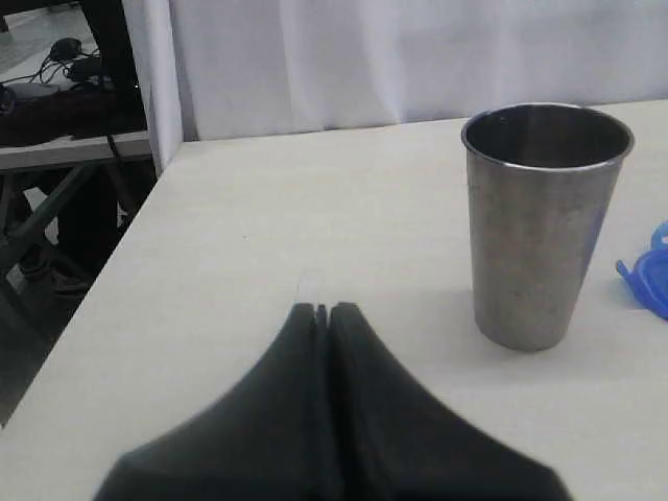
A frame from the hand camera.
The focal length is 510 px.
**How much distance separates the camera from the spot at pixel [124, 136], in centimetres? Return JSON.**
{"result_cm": 80.1}

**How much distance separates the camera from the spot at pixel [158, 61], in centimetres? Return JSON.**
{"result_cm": 61.7}

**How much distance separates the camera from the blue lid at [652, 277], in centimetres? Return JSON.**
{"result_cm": 37.5}

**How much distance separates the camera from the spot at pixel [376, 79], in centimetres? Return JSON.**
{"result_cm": 65.3}

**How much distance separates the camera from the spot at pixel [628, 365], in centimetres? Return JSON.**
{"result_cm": 32.4}

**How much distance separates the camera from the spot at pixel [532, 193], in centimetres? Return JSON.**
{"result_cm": 26.5}

